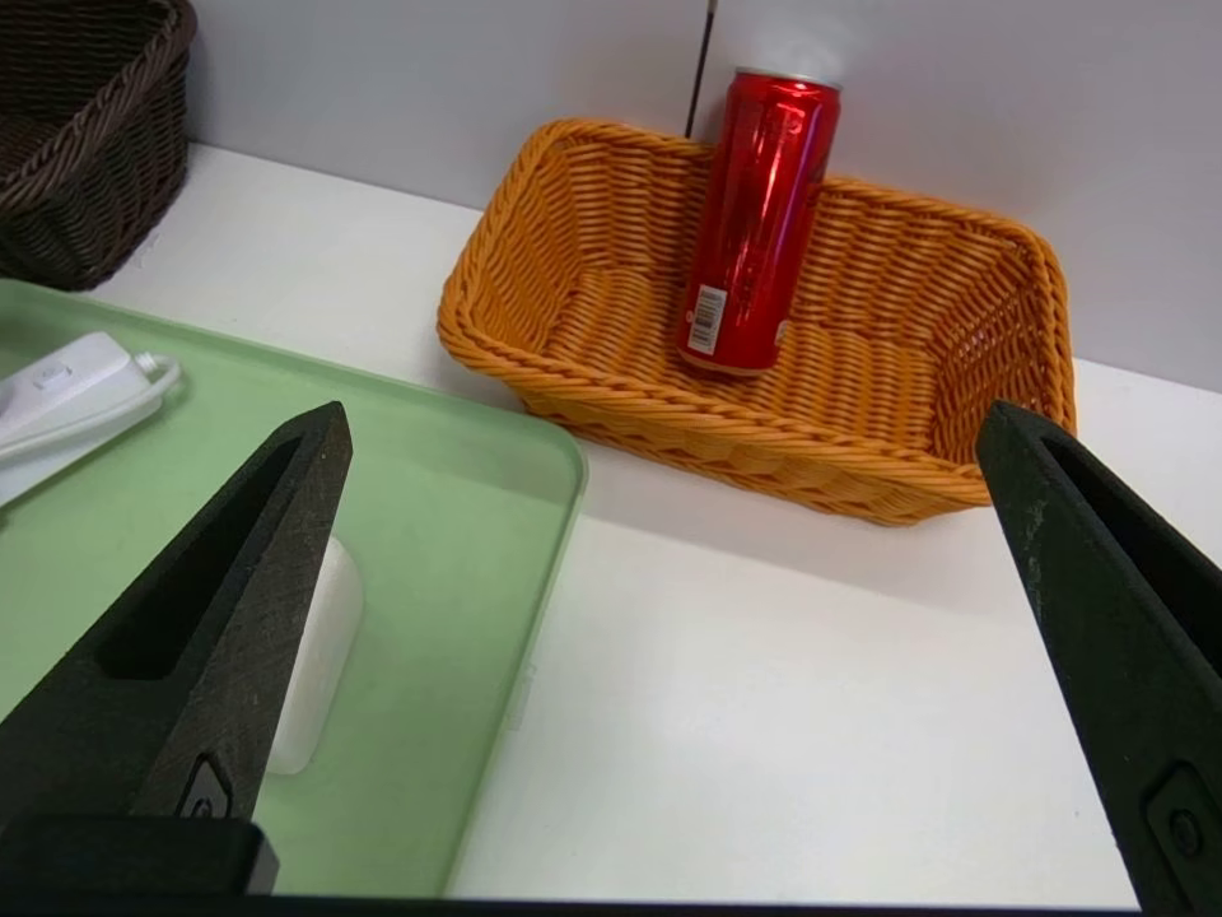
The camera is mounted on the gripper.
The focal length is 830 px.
(1) Give your best guess for how wide the red can is.
Solution: 2.2 in.
(2) How much distance separates the camera from the orange basket?
Solution: 19.2 in.
(3) The tray @ (466,469) — depth?
Solution: 17.2 in.
(4) How long is the red can physically?
Solution: 5.7 in.
